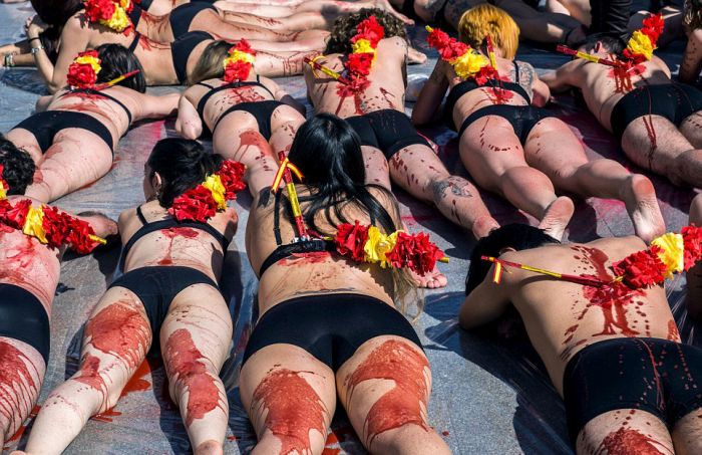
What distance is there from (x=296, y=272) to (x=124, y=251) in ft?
3.27

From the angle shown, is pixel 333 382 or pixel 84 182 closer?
pixel 333 382

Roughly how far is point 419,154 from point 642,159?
48.2 inches

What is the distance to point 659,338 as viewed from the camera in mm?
3193

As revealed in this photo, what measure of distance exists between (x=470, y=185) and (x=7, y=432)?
2560 mm

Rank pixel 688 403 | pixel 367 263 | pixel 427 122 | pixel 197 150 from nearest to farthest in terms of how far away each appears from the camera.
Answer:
pixel 688 403, pixel 367 263, pixel 197 150, pixel 427 122

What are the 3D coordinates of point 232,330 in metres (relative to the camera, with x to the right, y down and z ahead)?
(-0.47, 0.41, 3.70)

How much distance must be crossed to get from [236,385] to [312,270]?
526 millimetres

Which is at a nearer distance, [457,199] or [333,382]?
[333,382]

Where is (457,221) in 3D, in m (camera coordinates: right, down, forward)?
(0.53, -0.03, 4.62)

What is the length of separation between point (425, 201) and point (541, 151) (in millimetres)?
664

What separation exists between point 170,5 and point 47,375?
14.7ft

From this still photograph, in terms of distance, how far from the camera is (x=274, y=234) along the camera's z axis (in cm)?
367

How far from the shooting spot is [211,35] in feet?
21.0

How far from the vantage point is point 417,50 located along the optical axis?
7.21 meters

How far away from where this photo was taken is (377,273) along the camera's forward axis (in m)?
3.61

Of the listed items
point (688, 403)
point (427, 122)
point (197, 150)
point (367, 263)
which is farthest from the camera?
point (427, 122)

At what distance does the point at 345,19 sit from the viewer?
19.1ft

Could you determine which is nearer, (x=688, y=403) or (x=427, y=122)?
(x=688, y=403)

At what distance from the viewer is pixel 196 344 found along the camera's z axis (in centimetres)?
341

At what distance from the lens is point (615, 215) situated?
478 centimetres

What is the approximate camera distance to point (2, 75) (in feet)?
22.3

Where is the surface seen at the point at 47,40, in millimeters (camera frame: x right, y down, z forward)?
(-2101, -1292, 6453)
